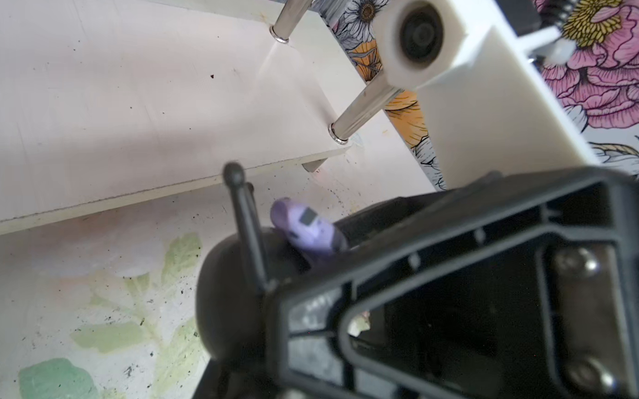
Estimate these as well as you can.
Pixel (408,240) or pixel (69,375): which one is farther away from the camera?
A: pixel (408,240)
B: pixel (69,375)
B
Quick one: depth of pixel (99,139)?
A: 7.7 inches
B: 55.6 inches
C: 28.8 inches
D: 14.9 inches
A
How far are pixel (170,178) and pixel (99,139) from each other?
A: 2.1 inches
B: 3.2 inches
A
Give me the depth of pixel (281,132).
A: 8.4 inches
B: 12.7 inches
B
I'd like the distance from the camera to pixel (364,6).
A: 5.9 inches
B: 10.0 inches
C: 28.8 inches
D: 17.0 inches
C
